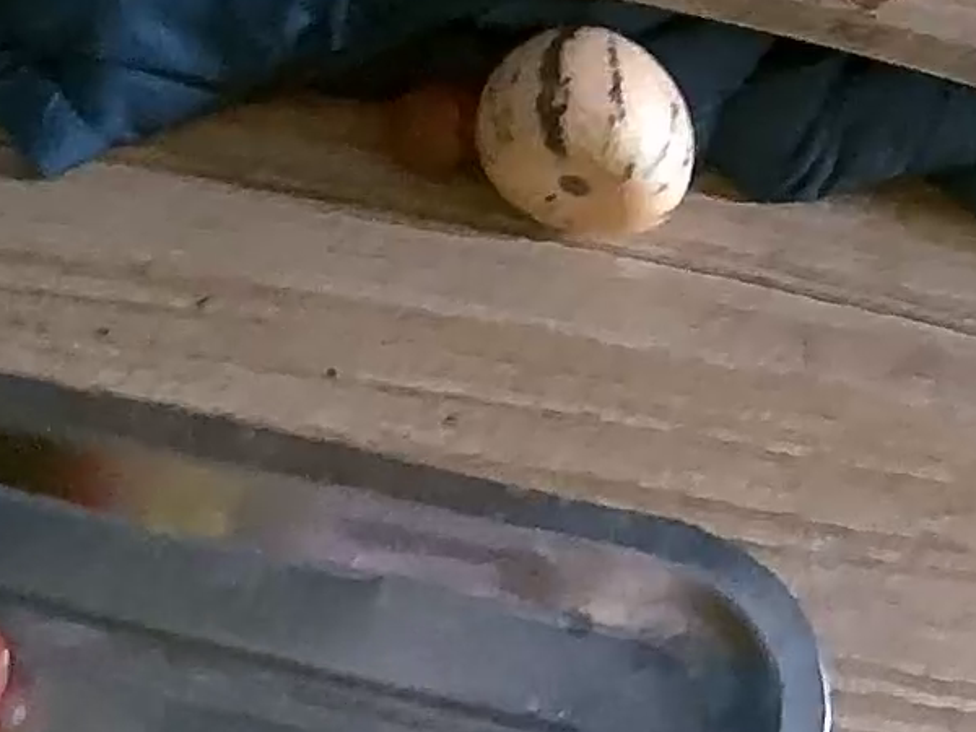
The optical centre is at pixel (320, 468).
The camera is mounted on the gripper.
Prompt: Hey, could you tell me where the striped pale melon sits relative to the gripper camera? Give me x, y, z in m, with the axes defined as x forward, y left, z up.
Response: (0.255, -0.060, 0.072)

